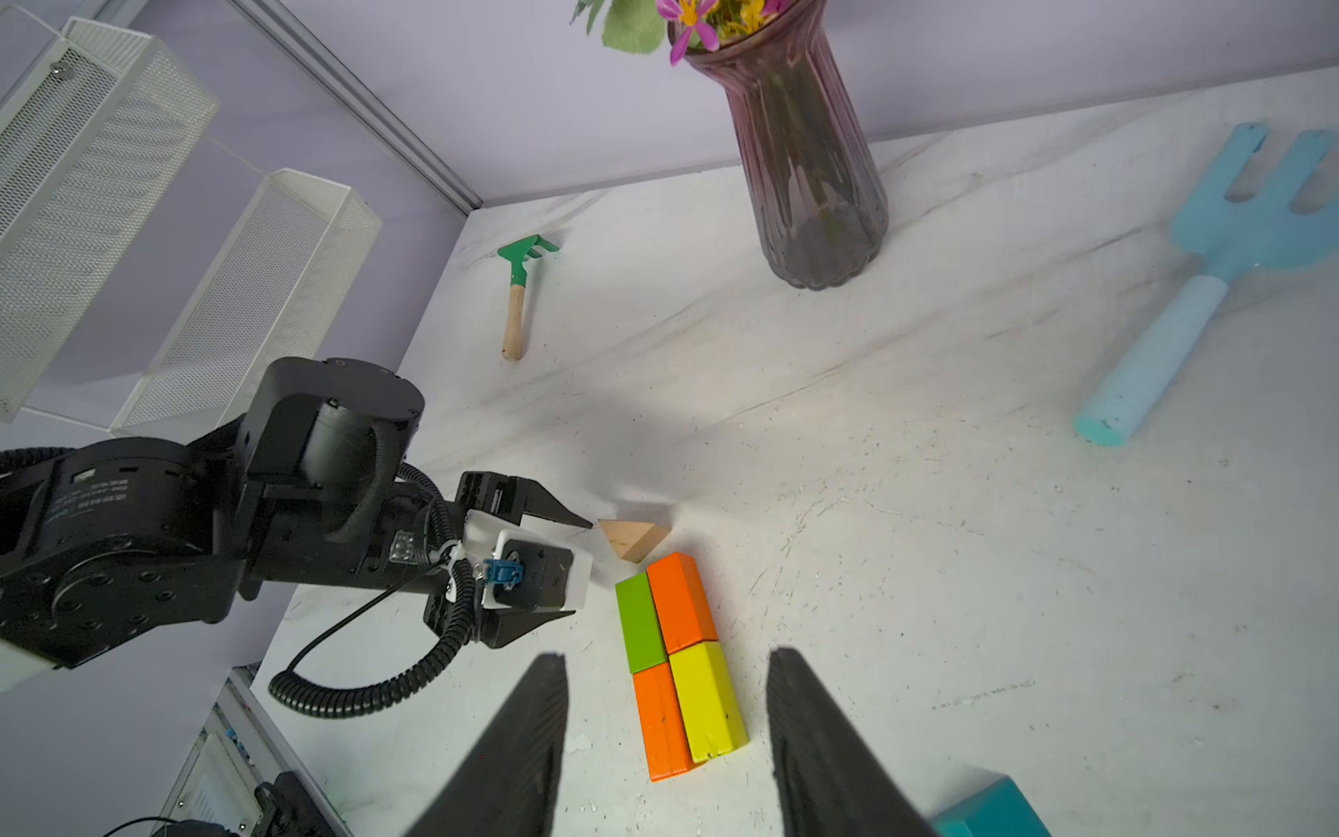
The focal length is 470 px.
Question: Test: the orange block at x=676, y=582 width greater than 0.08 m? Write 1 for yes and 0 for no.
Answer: 0

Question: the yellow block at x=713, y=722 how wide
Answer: It's about 0.037 m across.

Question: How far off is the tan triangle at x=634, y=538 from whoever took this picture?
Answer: The depth is 0.375 m.

